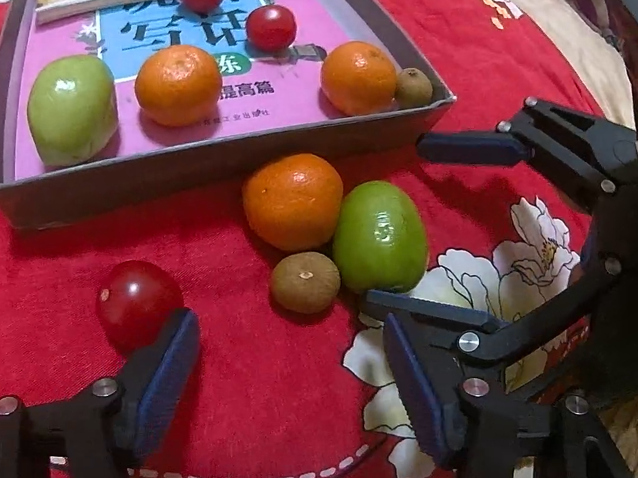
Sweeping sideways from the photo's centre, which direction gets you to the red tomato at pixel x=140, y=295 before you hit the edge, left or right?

left

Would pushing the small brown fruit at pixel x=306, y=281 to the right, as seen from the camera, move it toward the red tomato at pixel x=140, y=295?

no

